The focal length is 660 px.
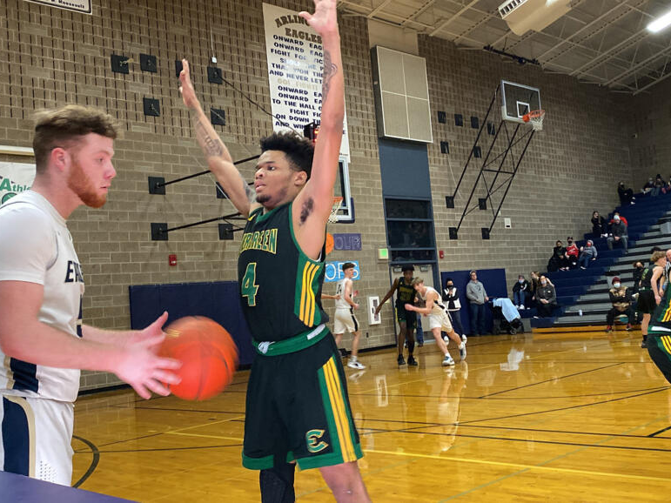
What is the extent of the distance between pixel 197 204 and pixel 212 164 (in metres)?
10.4

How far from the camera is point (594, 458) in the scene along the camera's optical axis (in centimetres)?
439

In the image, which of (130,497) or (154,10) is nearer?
(130,497)

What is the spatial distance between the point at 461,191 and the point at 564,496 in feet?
51.1

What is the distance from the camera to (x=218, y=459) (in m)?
5.43

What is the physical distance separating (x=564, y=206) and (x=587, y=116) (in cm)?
384

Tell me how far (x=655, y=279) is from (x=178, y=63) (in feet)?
32.3

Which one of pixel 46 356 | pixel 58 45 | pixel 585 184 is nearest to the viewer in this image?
pixel 46 356

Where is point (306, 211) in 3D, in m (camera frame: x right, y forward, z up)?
(-0.11, 2.54, 0.16)

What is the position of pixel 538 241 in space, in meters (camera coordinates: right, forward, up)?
(6.44, 20.50, 0.32)

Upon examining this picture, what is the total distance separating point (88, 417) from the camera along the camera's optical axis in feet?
28.9

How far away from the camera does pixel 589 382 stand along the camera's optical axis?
792cm

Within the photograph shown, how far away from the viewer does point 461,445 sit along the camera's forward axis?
516 centimetres

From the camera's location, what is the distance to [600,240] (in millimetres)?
21305

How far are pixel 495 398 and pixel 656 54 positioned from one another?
61.1 feet

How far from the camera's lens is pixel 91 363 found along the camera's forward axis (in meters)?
1.57

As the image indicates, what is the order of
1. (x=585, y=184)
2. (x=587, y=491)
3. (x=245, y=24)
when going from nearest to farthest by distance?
(x=587, y=491)
(x=245, y=24)
(x=585, y=184)

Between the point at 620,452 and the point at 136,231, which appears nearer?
the point at 620,452

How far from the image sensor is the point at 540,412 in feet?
20.7

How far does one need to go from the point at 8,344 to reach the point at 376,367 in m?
10.7

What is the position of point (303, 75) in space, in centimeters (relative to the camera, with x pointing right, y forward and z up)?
(-74, 1542, 412)

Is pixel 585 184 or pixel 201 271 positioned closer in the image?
pixel 201 271

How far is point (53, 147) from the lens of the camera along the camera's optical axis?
1.93 metres
